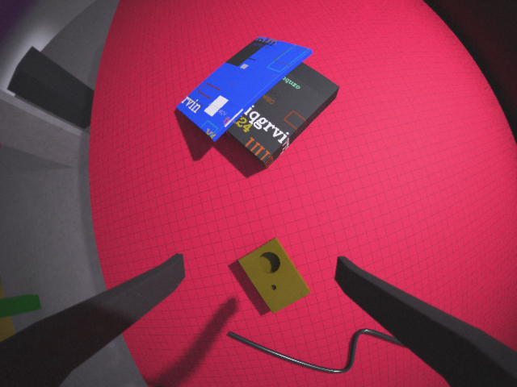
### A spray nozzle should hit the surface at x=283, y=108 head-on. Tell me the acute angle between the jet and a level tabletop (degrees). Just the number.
90

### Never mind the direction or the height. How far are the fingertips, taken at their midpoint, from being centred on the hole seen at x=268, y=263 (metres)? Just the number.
0.011

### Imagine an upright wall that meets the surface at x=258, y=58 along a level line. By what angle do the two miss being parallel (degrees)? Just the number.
73

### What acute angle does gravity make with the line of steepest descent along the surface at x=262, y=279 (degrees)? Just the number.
90

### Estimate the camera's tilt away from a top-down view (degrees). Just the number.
11

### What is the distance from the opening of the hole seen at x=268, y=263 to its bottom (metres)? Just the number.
0.011

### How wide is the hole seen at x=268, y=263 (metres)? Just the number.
0.021

